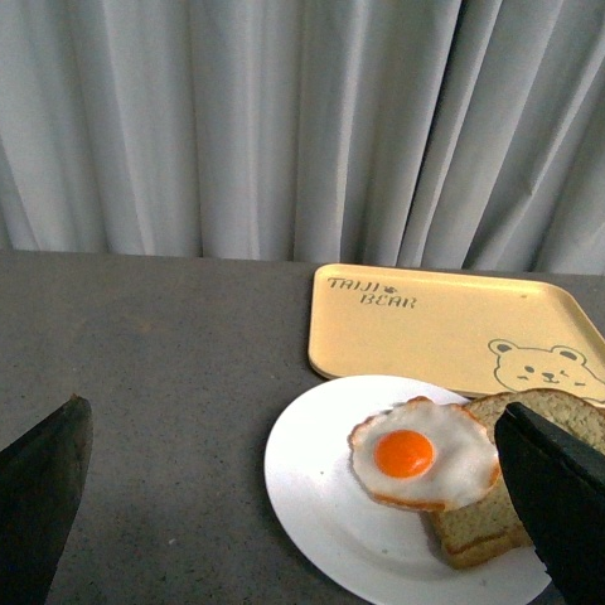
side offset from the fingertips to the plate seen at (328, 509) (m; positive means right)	0.050
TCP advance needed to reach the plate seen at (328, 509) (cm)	16.0
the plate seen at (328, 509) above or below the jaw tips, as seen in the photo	below
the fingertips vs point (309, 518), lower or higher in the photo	higher
